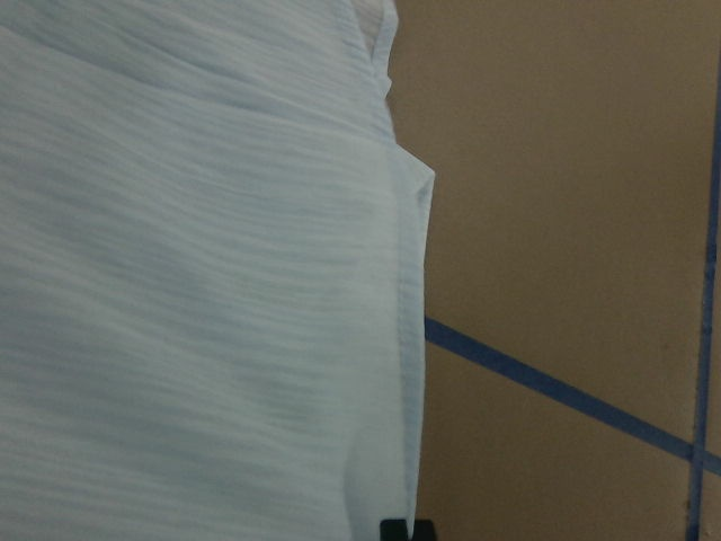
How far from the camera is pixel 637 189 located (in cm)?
31.3

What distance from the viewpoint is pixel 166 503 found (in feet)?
0.52

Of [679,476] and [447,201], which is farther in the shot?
[679,476]

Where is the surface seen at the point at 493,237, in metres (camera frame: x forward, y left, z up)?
(0.252, -0.064, 0.015)

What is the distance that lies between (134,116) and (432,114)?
5.36 inches

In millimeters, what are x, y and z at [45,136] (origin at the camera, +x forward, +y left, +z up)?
(162, 99, 41)

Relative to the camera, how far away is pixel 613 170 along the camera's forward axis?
0.31 meters

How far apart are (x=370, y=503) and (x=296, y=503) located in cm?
2.7

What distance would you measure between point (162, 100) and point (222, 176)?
0.03 metres

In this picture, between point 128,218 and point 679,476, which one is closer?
point 128,218

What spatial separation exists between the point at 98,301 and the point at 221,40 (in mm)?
109

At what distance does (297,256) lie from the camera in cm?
19.5

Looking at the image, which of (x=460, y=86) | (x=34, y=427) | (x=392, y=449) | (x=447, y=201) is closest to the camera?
(x=34, y=427)

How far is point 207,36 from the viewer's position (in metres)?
0.20

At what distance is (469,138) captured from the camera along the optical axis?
260mm

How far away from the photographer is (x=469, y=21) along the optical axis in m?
0.28

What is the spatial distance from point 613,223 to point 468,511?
180 mm

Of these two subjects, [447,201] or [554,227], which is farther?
[554,227]

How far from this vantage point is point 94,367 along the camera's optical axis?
0.507 feet

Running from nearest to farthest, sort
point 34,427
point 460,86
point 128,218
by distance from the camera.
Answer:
1. point 34,427
2. point 128,218
3. point 460,86

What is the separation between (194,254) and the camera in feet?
0.58

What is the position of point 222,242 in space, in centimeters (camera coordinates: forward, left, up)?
(18.4, 4.9, 0.9)
